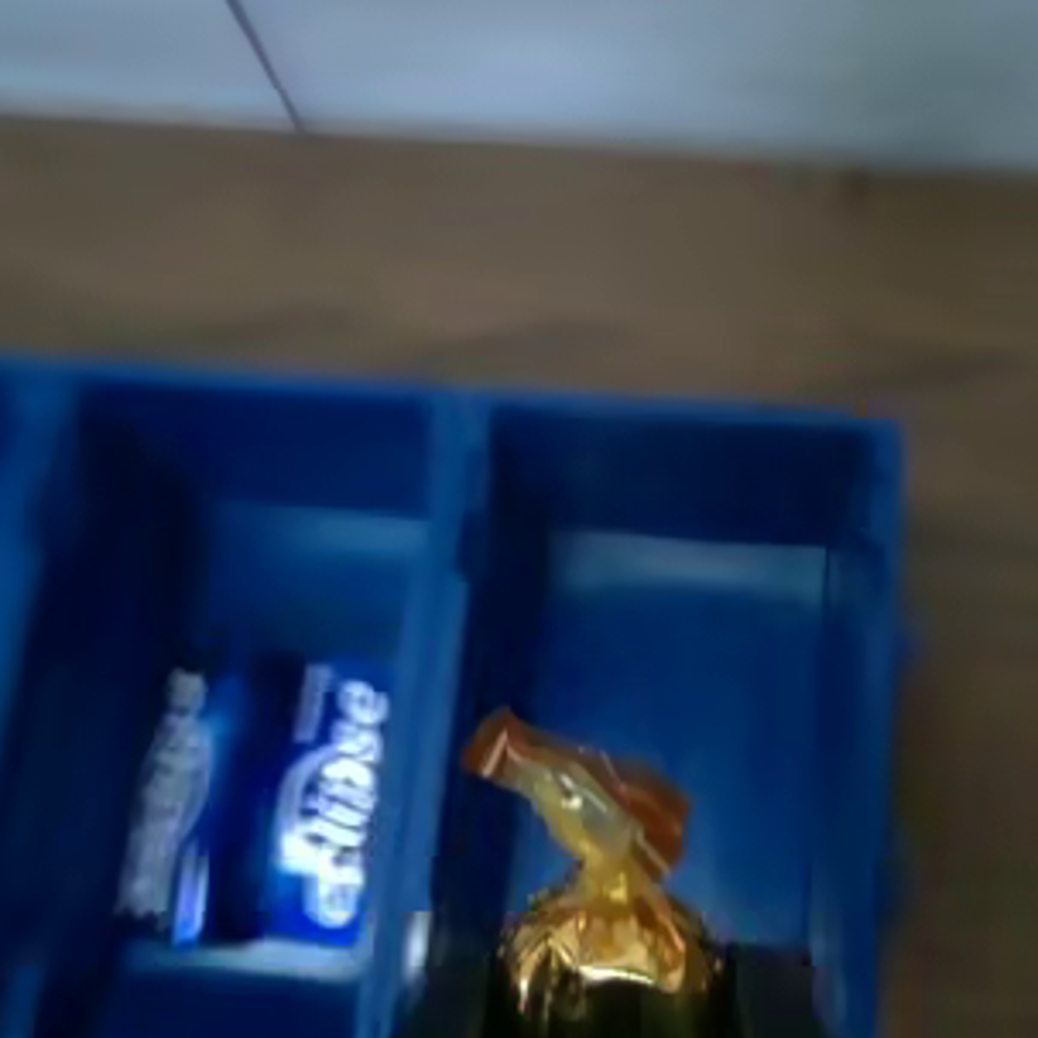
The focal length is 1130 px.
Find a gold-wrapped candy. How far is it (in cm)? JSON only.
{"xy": [604, 943], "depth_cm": 8.5}
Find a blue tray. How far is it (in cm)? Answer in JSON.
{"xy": [604, 563], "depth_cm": 32.5}
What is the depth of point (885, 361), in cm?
34.3
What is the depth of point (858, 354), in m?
0.34
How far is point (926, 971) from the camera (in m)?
0.30
